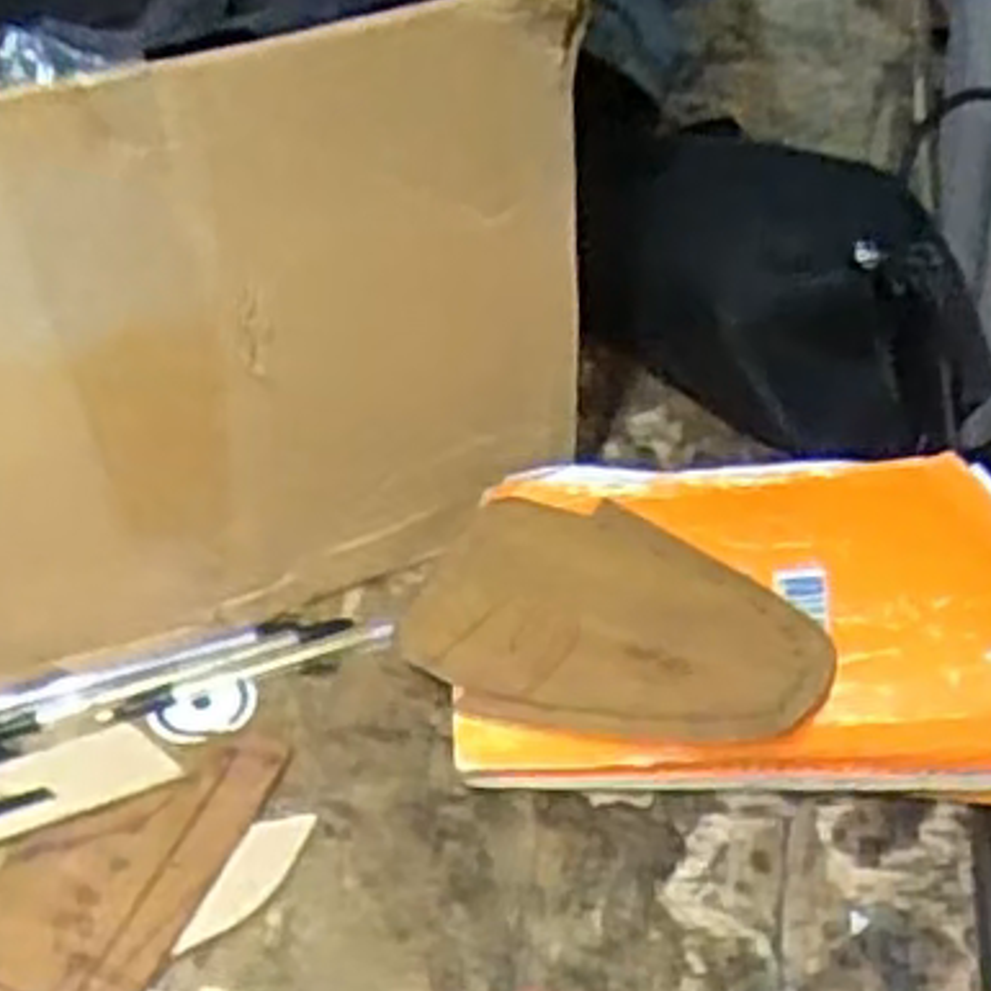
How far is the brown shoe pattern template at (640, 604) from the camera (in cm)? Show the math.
Opposite edges: (414, 590), (834, 665)
Real size ~ 15.2 cm
Size in the image = sqrt((834 - 414)**2 + (665 - 590)**2) = 427 px
Focal length ~ 1600 px
Depth = focal length * real size / size in the image = 1600 * 15.2 / 427 = 57.0 cm
